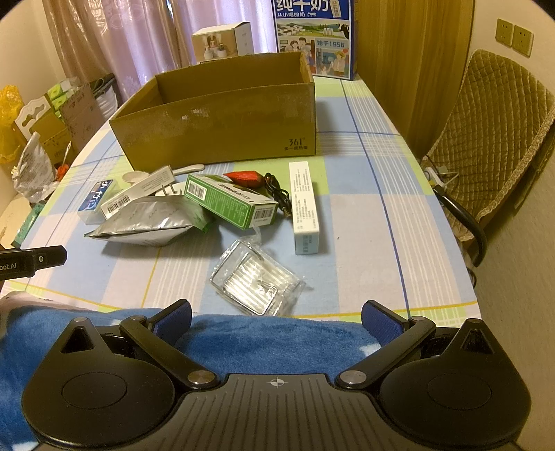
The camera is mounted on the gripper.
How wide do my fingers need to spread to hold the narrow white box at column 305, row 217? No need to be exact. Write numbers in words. three centimetres
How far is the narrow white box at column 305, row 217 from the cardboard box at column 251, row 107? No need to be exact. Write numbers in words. eighteen centimetres
